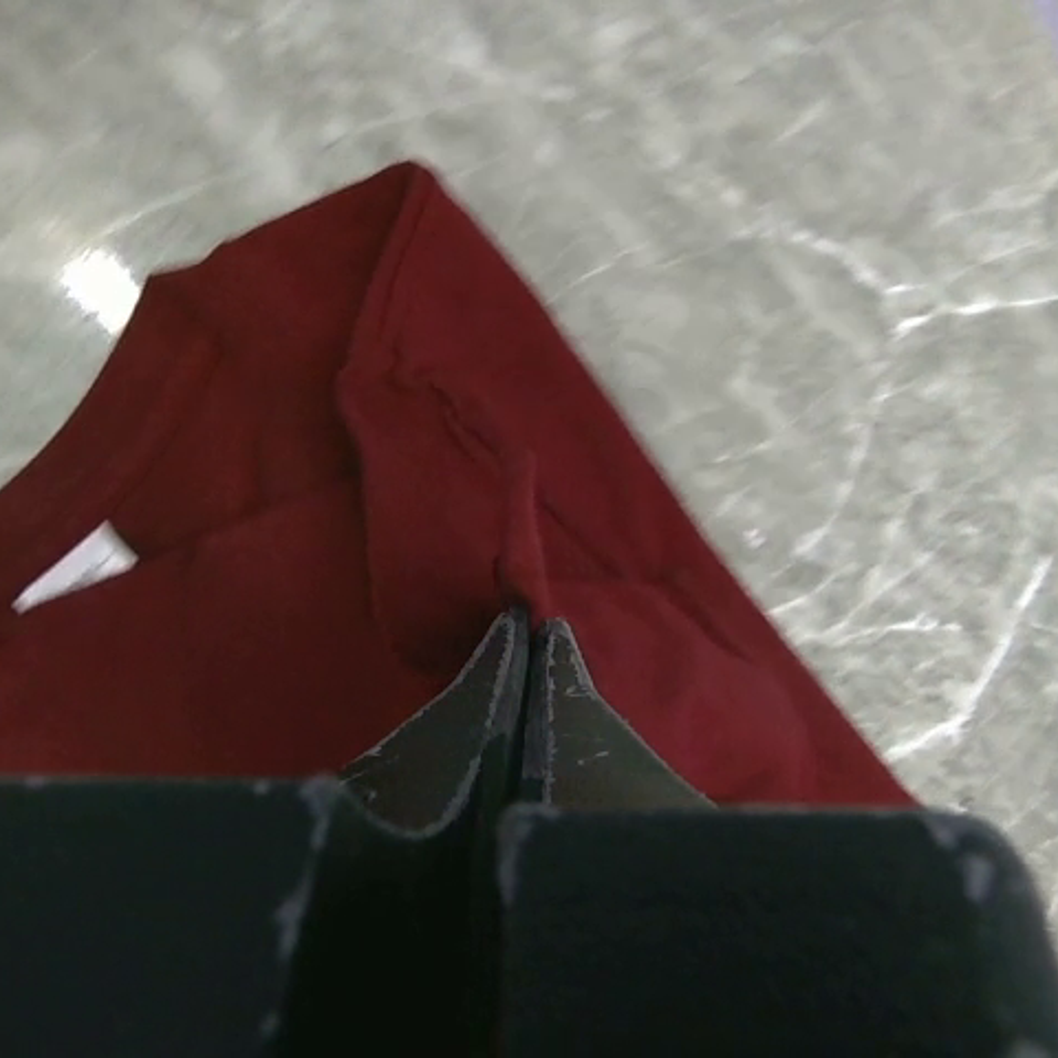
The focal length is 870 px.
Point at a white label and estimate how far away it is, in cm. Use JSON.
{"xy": [102, 556], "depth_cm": 24.8}
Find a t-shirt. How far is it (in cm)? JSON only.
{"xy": [347, 446], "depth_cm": 26.7}
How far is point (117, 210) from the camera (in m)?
0.245
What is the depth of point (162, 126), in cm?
24.8
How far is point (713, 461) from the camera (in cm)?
33.3
